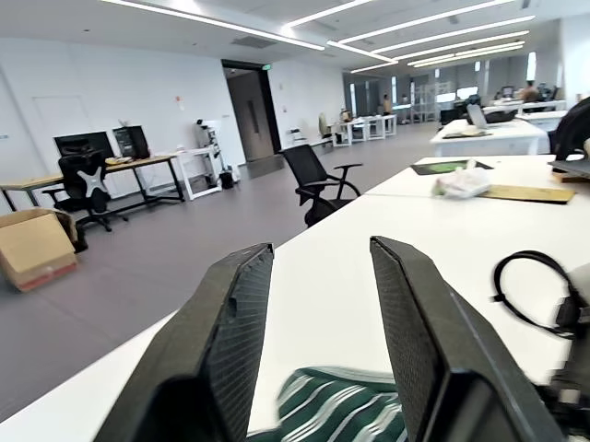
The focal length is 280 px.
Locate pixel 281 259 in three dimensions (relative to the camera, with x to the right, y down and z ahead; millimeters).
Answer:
(-57, 51, 609)

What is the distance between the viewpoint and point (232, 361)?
0.06m

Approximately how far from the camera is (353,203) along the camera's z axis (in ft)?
2.96

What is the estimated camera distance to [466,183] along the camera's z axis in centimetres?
86.4

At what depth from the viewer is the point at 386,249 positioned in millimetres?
83

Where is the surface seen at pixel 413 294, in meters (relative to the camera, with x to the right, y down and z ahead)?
(0.024, 0.013, 0.064)

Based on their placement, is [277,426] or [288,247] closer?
[277,426]

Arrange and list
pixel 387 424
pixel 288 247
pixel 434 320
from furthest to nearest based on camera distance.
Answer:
pixel 288 247, pixel 387 424, pixel 434 320

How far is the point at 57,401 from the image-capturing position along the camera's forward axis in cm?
33.6

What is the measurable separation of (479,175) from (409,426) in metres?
1.03

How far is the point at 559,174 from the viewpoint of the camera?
2.913 feet

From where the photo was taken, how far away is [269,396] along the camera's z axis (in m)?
0.30

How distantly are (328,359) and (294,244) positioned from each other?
368 millimetres

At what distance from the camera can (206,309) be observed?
61 millimetres

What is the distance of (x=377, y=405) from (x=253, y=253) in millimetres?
256

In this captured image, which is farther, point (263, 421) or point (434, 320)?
point (263, 421)

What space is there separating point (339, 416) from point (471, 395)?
0.25 metres

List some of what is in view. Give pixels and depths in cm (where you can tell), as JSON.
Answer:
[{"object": "desk", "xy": [139, 166]}, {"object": "cardboard box", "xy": [33, 249]}, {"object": "shirt", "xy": [331, 406], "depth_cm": 27.3}, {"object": "office chair", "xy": [318, 180]}]
